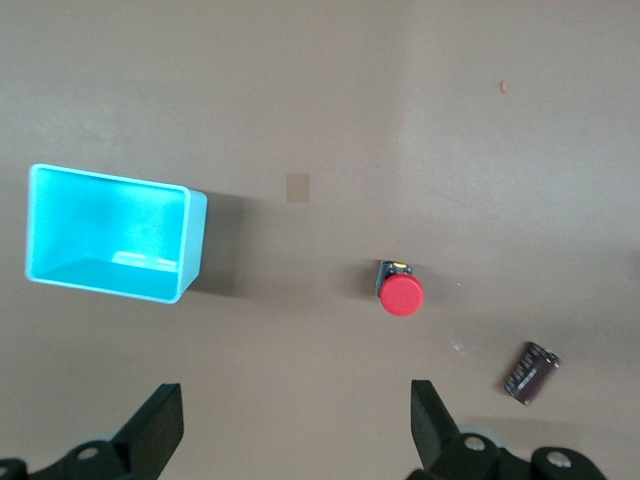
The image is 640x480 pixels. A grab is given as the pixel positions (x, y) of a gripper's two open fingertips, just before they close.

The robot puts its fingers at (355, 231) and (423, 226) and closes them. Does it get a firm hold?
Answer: No

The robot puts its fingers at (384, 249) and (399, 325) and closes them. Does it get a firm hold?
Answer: Yes

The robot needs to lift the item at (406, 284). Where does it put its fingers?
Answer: [[368, 302], [424, 271]]

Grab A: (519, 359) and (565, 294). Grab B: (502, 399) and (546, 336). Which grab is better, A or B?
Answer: B

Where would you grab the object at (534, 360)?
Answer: [[509, 405], [545, 334]]

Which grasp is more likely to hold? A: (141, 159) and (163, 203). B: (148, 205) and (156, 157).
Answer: B

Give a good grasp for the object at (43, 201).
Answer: [[117, 301], [126, 260]]

